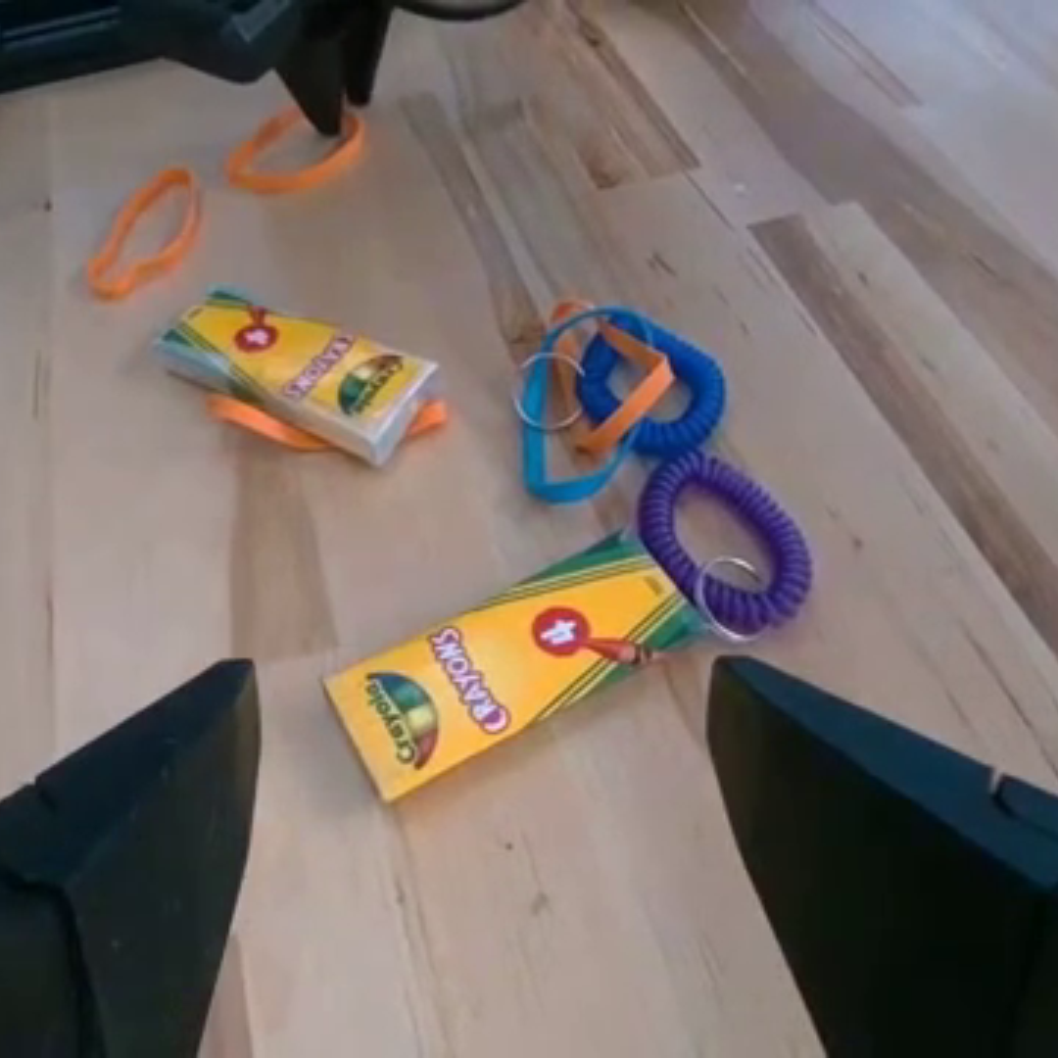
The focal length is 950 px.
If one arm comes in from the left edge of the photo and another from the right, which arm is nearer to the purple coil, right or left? right
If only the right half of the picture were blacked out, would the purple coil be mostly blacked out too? yes
